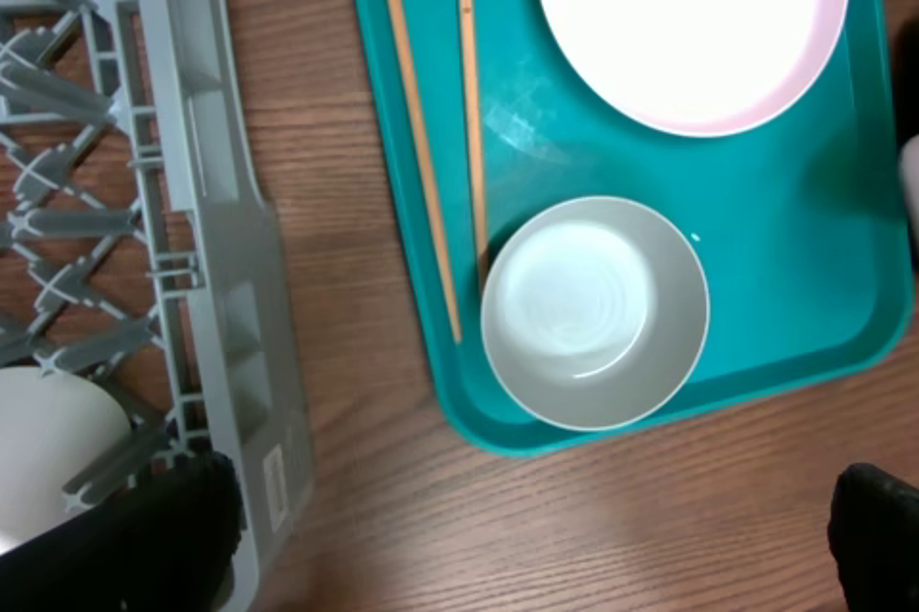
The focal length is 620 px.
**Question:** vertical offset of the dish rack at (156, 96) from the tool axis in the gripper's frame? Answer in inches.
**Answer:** The TCP, moving up or down in the tool frame to center on the dish rack at (156, 96), needs to go 1.2 inches up.

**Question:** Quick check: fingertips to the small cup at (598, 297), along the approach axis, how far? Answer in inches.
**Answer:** It's 9.6 inches.

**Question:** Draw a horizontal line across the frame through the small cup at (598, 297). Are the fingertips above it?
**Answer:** No.

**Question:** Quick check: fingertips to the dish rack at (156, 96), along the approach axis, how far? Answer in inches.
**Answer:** It's 6.1 inches.

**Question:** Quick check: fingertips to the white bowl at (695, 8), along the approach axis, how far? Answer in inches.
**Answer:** It's 12.4 inches.

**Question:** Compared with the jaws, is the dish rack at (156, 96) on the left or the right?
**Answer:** I'm going with left.

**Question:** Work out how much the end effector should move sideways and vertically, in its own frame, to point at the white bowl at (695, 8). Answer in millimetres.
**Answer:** You'd move 91 millimetres right and 50 millimetres up.

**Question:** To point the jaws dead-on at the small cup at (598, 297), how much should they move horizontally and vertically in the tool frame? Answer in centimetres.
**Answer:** The gripper should go 3.5 centimetres right and 10.0 centimetres down.

